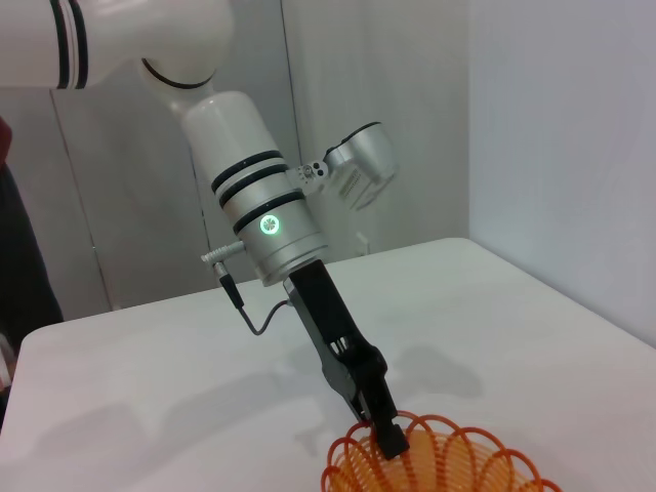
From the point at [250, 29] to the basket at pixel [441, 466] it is 1.648 m.
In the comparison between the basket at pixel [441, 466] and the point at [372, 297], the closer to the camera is the basket at pixel [441, 466].
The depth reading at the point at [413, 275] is 0.811 m.
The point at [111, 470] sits 0.505 m from the camera.
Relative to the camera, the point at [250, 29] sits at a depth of 1.828 m.
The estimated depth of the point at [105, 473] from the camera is 0.502 m.
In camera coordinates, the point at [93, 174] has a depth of 1.802 m.
